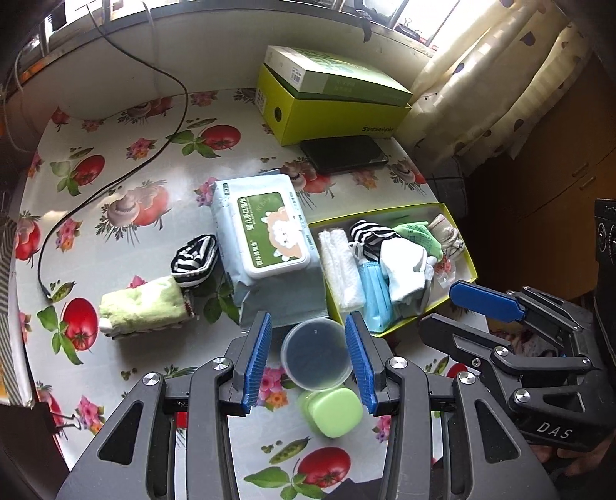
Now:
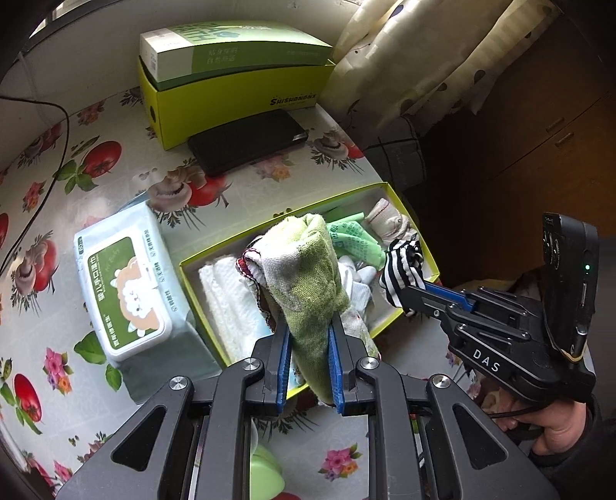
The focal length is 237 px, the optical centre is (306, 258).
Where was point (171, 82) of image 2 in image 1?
[307, 95]
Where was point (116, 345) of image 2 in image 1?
[258, 264]
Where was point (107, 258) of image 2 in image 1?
[258, 202]
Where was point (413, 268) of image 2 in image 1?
moved
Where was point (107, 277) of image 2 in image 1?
[258, 215]
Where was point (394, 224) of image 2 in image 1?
[448, 232]
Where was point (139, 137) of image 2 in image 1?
[256, 130]
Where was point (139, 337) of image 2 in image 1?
[283, 261]
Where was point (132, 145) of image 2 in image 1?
[250, 134]
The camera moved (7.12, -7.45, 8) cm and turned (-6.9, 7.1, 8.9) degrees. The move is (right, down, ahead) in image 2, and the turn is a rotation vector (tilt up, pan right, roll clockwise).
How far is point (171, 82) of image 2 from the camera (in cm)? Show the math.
Match in image 1: (307, 95)
Lens distortion: too large to triangulate
Depth by eye ~ 16.5 cm
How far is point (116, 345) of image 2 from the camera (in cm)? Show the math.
Match in image 1: (258, 264)
Lens distortion: too large to triangulate
Depth by eye ~ 12.4 cm
